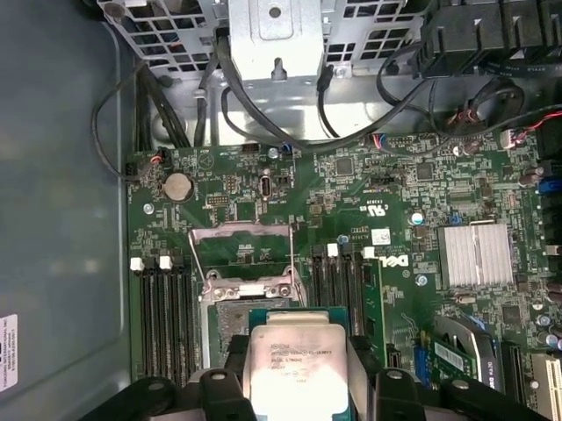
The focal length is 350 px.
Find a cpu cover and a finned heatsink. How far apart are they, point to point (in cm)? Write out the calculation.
Cpu cover: pixel (243, 228), depth ~ 25.4 cm
Finned heatsink: pixel (476, 253), depth ~ 23.7 cm
Gap across the image ~ 16.2 cm
Depth gap = 25.4 - 23.7 = 1.7 cm
Straight-line distance = sqrt(gap across the image**2 + depth gap**2) = sqrt(16.2**2 + 1.7**2) = 16.3 cm
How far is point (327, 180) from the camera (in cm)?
25.6
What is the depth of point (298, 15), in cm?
18.1
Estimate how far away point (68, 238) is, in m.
0.190
